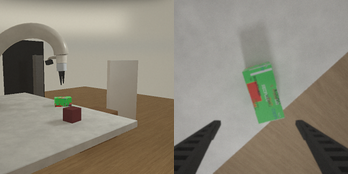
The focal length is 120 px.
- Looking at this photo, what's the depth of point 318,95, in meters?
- About 1.014 meters.
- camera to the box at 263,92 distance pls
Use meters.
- 0.184 meters, roughly.
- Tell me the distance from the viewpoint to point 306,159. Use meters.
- Around 1.195 meters.
